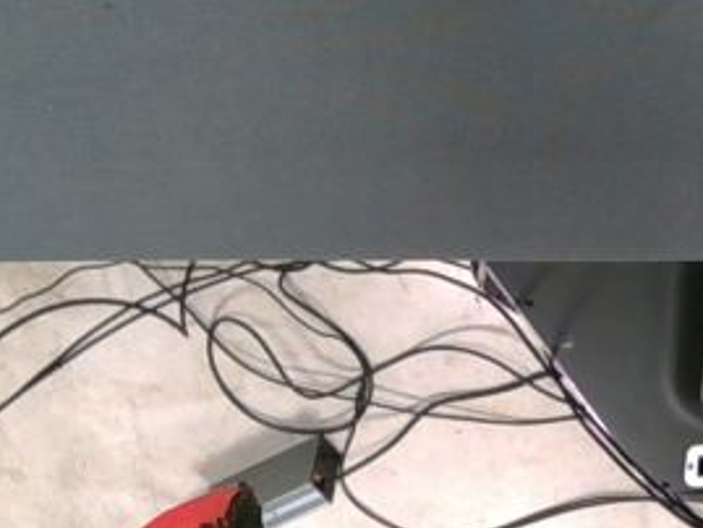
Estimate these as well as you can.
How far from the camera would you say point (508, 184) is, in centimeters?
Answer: 24.0 centimeters
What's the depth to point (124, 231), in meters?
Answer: 0.261 meters
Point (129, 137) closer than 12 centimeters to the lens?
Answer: nope
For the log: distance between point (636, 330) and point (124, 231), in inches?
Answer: 29.0 inches
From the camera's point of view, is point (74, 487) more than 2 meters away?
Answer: nope
